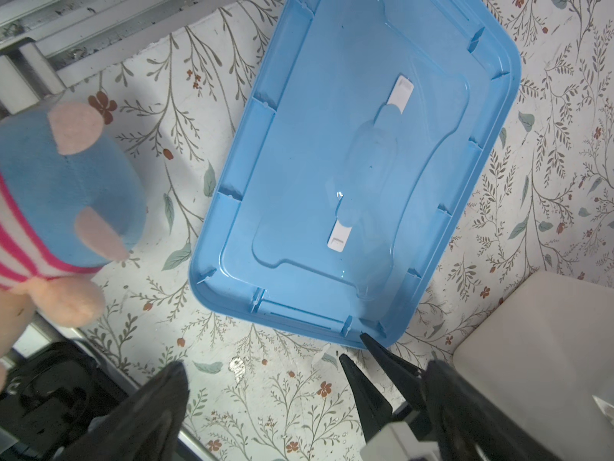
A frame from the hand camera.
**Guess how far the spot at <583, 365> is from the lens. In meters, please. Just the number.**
0.256

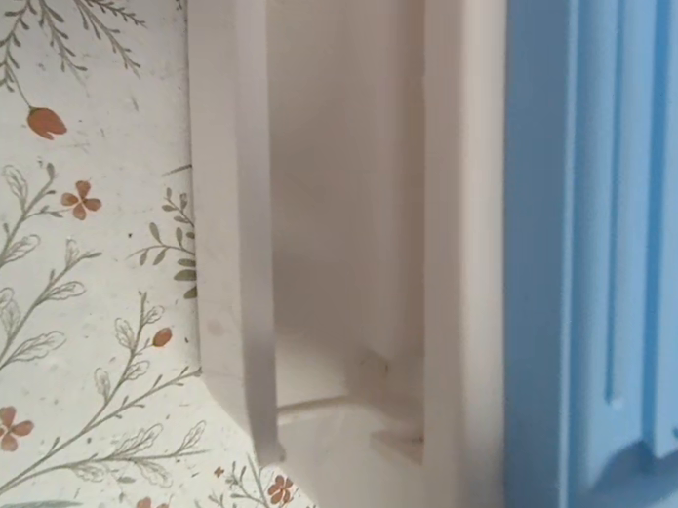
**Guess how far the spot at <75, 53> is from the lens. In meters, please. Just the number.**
0.224

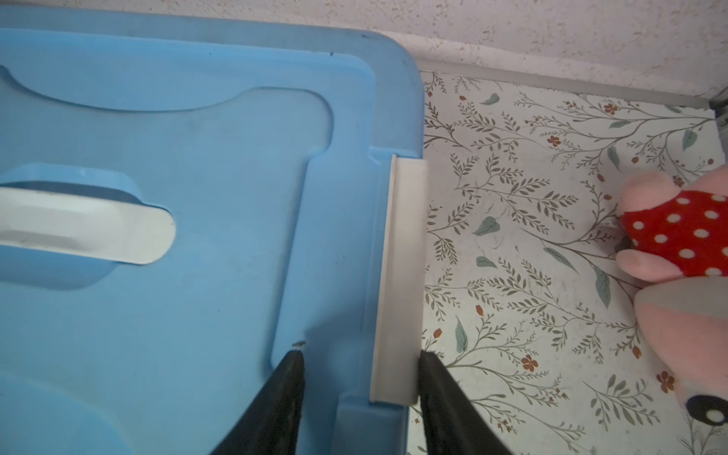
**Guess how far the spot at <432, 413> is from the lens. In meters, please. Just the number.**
0.079

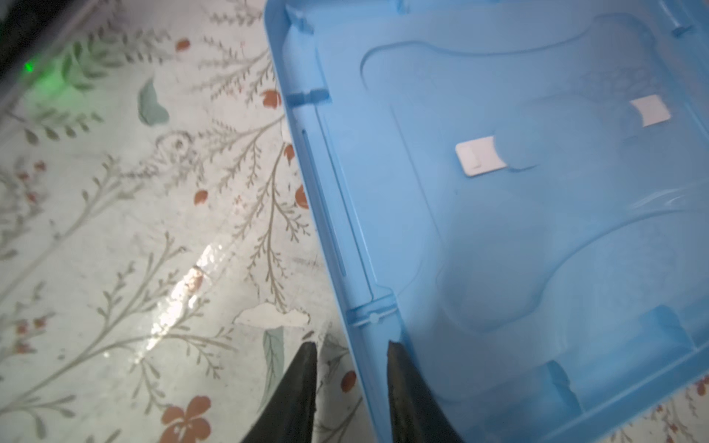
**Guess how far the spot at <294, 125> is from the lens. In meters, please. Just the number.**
0.126

